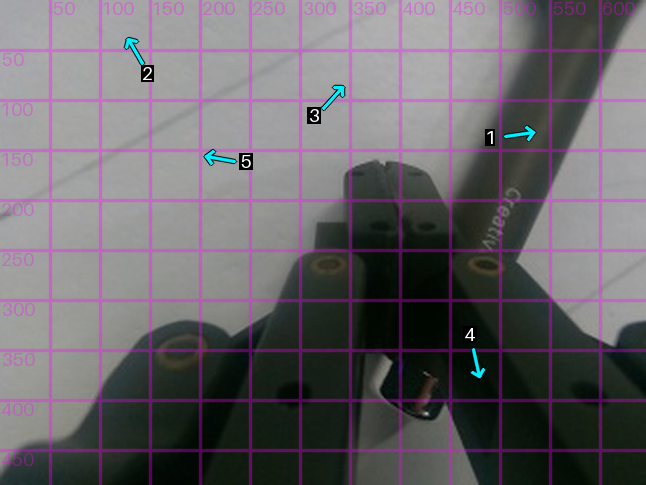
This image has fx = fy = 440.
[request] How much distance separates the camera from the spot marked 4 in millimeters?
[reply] 68
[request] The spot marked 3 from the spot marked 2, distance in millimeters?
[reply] 52
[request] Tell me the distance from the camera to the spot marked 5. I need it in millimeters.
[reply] 108
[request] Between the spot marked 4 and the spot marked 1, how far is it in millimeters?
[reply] 64
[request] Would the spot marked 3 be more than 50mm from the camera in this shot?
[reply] Yes.
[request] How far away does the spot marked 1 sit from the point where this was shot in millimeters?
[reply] 101
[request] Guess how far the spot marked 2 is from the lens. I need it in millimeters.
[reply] 107
